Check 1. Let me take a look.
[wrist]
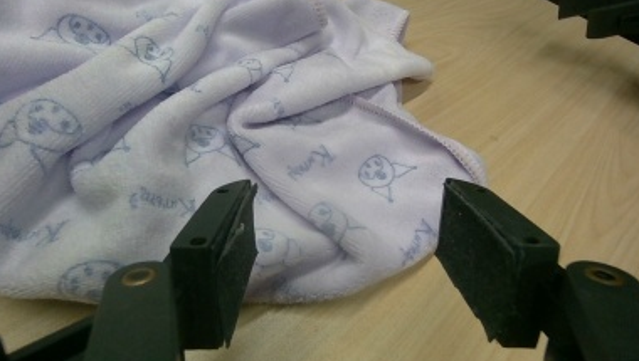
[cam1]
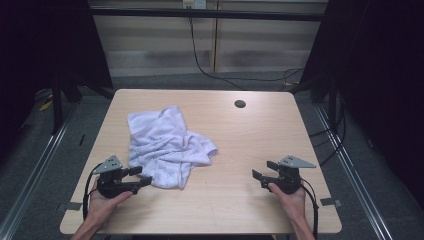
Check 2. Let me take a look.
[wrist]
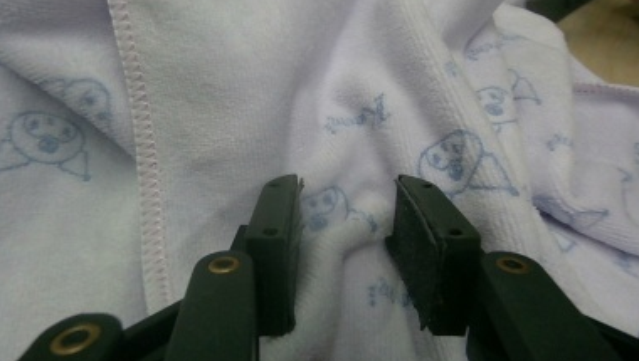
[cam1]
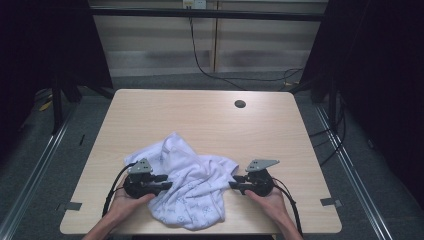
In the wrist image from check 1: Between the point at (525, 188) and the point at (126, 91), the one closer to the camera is the point at (126, 91).
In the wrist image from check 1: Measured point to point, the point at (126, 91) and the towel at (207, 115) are 0.035 m apart.
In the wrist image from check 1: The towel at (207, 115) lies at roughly 0.171 m from the camera.
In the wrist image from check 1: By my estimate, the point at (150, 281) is 0.064 m from the camera.
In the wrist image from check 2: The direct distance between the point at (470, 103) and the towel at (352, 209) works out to 0.055 m.
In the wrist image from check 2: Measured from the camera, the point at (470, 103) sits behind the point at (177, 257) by 0.032 m.
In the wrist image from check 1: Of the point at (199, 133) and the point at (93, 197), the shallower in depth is the point at (93, 197).
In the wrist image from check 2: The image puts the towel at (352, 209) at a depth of 0.122 m.
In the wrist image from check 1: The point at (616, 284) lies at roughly 0.063 m from the camera.
